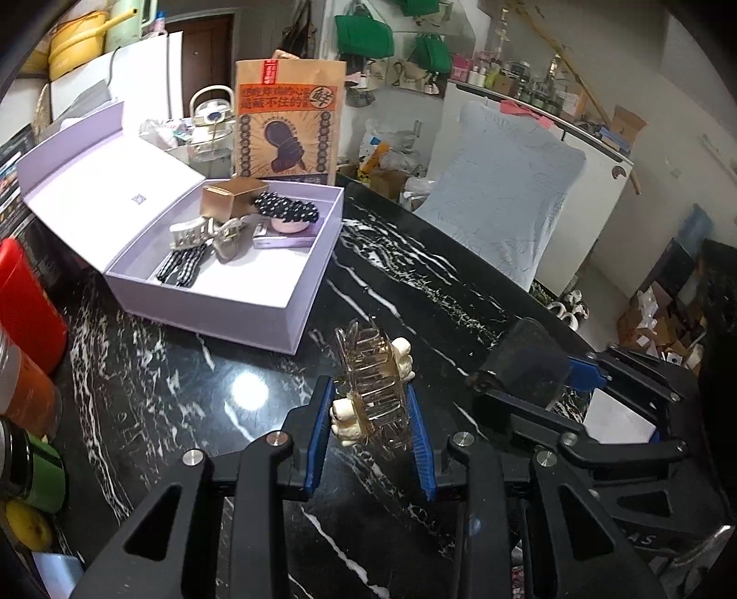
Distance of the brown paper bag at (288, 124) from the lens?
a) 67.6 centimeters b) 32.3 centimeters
b
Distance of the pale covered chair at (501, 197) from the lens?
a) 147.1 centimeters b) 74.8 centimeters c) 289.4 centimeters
b
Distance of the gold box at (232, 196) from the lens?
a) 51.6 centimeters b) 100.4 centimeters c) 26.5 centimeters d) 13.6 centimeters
c
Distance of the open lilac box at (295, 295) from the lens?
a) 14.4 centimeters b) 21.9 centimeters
b
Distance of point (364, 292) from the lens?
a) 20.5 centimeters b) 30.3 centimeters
b
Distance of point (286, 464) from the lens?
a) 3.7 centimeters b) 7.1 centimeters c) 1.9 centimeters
b
